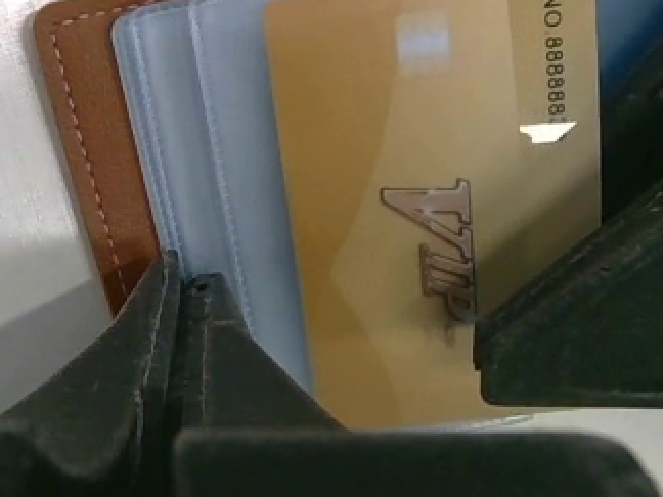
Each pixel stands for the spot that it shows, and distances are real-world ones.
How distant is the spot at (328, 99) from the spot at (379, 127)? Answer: 1.0 centimetres
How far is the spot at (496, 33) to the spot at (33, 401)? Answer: 9.3 centimetres
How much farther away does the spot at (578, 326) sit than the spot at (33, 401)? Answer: 4.5 centimetres
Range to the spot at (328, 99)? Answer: 13.6 centimetres
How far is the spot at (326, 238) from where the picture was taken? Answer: 14.5 centimetres
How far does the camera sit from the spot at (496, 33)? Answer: 13.4 centimetres
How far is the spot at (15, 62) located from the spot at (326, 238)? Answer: 6.3 centimetres
